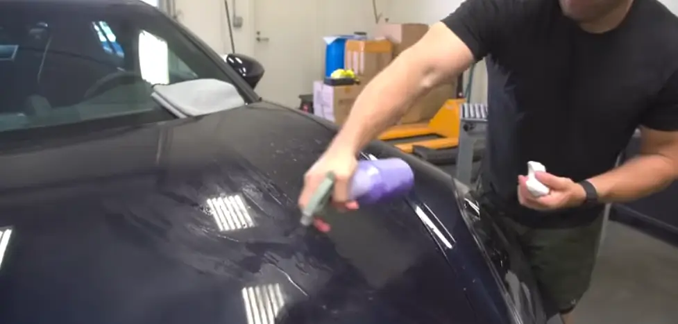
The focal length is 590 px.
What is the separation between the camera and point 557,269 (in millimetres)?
1577

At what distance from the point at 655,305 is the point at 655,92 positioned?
5.22 feet

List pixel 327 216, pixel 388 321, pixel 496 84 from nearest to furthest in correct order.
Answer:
pixel 388 321, pixel 327 216, pixel 496 84

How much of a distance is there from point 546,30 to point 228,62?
4.17ft

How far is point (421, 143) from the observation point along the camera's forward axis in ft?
14.6

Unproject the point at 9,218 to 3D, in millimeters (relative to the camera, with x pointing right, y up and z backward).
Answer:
(-586, -100, -1058)

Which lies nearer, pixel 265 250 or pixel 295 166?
pixel 265 250

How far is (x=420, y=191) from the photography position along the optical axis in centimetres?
135

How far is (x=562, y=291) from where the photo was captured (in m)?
1.59

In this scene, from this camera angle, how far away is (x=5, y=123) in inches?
58.0

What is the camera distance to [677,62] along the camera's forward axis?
1.27 meters

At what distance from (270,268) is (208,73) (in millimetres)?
1075

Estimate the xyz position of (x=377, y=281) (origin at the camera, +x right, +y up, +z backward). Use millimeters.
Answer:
(66, -204, -1015)

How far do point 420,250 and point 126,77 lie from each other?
1.09m

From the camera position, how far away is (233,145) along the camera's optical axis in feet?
4.80

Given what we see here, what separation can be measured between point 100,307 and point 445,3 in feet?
16.0

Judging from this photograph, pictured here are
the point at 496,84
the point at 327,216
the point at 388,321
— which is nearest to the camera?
the point at 388,321

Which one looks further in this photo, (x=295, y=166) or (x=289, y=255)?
(x=295, y=166)

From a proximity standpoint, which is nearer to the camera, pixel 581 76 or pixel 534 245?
pixel 581 76

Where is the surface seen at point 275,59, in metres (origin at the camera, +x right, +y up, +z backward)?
(-0.59, 0.96, -5.54)

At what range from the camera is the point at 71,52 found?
1.70 metres

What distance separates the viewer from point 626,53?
1.29 metres

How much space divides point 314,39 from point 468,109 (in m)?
2.56
